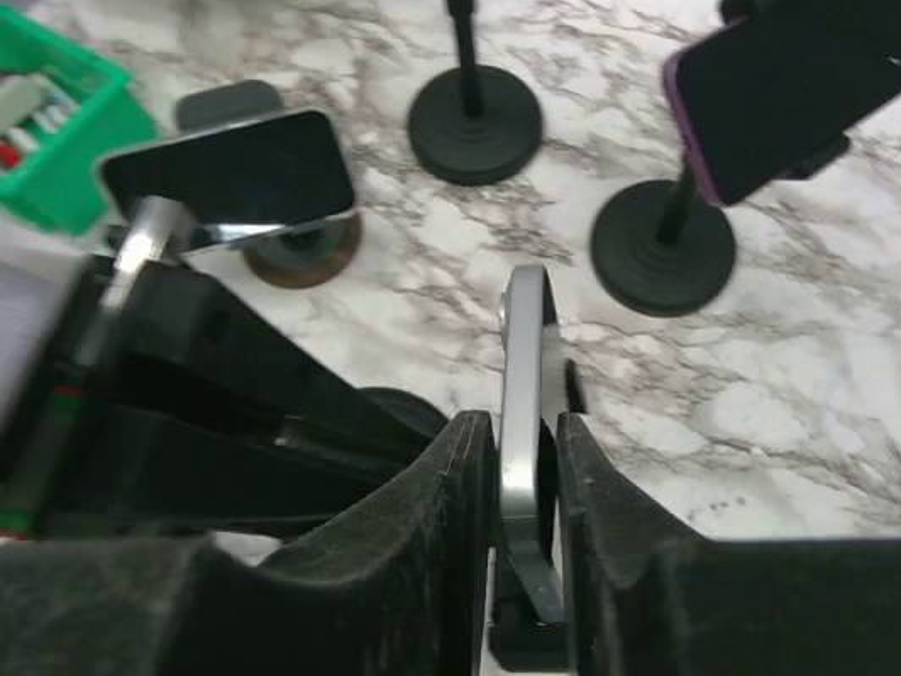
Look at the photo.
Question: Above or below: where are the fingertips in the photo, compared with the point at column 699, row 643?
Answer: above

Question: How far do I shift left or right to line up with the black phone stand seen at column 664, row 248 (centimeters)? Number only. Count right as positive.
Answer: 9.4

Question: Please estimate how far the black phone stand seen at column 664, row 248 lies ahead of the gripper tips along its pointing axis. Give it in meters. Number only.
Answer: 0.288

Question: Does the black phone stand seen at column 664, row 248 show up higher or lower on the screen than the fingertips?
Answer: higher

